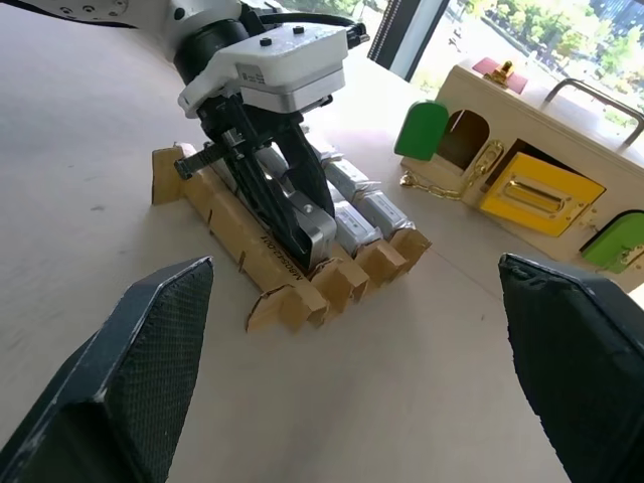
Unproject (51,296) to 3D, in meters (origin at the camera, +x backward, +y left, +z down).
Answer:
(-0.249, 0.168, 0.035)

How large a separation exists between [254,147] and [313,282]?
0.334ft

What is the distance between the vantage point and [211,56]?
0.796ft

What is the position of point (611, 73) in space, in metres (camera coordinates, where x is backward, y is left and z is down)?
(-1.066, -0.805, -0.459)

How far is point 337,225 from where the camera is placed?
1.033 ft

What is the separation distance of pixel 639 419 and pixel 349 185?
303 mm

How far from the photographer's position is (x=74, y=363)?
0.060 meters

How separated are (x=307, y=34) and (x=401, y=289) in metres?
0.222

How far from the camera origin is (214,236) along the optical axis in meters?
0.327

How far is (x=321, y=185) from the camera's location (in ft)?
0.973

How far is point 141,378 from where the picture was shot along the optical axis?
0.063 m

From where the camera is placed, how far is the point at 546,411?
0.252 ft

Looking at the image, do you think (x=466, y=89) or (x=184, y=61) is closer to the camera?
(x=184, y=61)

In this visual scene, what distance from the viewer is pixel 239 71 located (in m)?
0.213

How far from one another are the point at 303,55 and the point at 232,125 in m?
0.066

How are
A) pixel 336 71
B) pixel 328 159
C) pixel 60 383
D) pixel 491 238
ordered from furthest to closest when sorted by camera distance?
pixel 491 238, pixel 328 159, pixel 336 71, pixel 60 383

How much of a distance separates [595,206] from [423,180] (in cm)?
17.8

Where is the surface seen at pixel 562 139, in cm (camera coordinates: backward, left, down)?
(-38.2, -24.0, -10.0)

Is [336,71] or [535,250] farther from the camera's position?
[535,250]

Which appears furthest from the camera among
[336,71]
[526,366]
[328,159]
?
[328,159]

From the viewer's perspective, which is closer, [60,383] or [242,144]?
[60,383]

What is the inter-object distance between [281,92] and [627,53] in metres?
1.255

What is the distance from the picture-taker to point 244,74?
0.695ft
